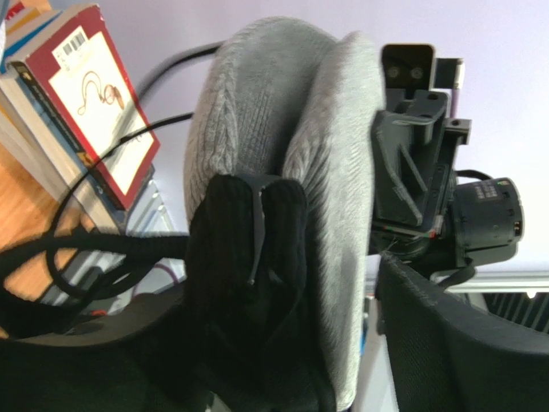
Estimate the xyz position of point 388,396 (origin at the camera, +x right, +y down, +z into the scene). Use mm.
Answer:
(123, 207, 390)

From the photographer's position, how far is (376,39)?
0.52m

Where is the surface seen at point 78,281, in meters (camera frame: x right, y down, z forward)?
(-0.260, 0.101, 0.515)

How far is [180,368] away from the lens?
91mm

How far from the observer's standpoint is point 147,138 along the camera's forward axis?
0.53 m

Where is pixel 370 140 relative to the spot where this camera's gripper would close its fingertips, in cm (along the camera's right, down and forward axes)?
(3.0, -4.9, 1.1)

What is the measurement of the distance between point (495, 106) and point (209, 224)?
61.5 cm

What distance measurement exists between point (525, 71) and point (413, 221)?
1.578 ft

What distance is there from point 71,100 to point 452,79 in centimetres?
36.0

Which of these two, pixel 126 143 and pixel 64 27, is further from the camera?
pixel 126 143

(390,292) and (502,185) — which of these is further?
(502,185)

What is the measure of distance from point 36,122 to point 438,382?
41.5 centimetres

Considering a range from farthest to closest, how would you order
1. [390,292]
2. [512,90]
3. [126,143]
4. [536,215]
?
[536,215]
[512,90]
[126,143]
[390,292]

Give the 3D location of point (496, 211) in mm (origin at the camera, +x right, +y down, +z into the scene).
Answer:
(174, 4, 276)

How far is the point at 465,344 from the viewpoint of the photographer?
65 millimetres

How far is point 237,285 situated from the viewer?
3.42 inches

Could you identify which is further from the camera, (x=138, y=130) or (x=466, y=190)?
(x=138, y=130)

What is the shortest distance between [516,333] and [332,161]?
62mm

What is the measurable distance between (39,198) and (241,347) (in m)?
0.46

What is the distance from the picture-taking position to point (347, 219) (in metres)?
0.12

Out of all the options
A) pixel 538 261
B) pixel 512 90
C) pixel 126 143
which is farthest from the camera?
pixel 538 261

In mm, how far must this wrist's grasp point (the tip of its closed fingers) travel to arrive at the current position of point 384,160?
62

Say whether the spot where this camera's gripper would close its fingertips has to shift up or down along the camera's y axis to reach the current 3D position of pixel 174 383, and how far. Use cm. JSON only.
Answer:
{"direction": "down", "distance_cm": 2.1}

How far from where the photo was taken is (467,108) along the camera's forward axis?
56.6cm

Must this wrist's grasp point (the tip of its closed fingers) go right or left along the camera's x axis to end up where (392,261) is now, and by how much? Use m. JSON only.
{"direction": "right", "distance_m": 0.029}

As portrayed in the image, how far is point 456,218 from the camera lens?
28.4cm

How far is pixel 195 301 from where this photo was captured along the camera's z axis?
0.09m
